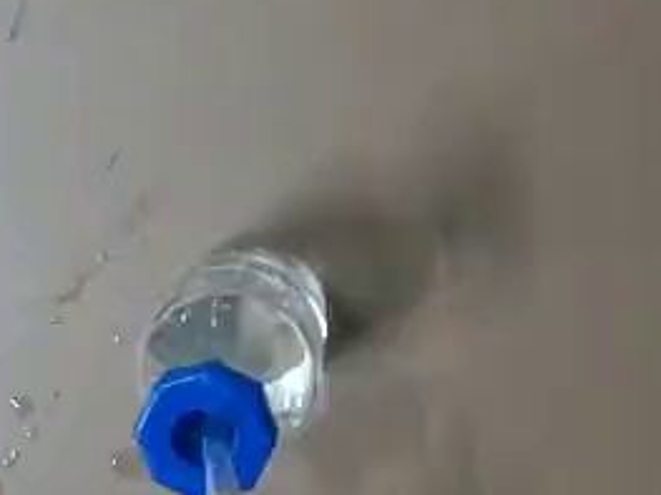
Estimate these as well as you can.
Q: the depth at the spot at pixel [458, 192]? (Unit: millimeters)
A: 339
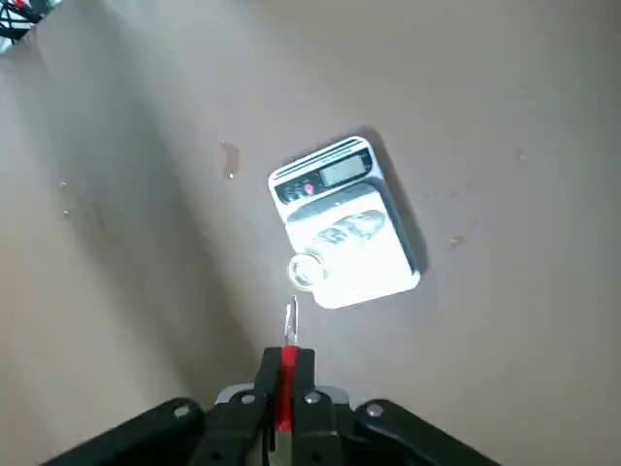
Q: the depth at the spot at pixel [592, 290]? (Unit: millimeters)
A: 427
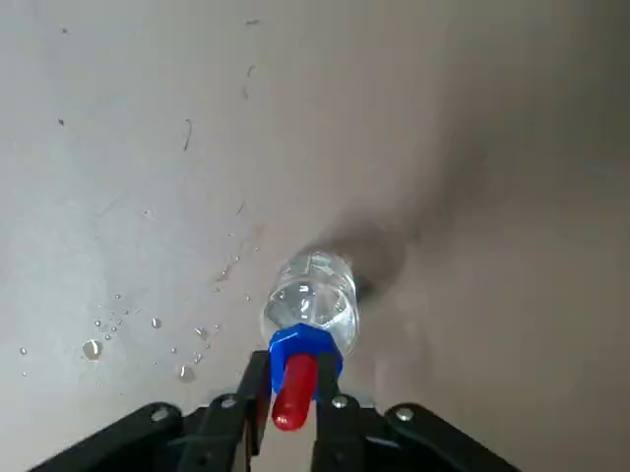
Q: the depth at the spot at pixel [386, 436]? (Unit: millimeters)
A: 101
